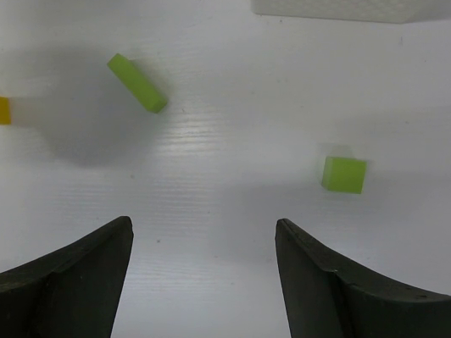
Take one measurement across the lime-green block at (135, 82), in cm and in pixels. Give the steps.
Real size ≈ 5.4 cm
Edge pixels: (112, 58), (161, 109)
Apparent size = √((161 − 112)² + (109 − 58)²) = 71 px
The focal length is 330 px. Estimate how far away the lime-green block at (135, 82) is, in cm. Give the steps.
Depth = focal length × real size ÷ apparent size = 330 × 5.4 ÷ 71 = 25.1 cm
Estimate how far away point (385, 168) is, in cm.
26.8
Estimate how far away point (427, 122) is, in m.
0.260
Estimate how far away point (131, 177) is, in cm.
29.5
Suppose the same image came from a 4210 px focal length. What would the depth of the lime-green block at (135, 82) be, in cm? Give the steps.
Depth = focal length × real size ÷ apparent size = 4210 × 5.4 ÷ 71 = 320.2 cm
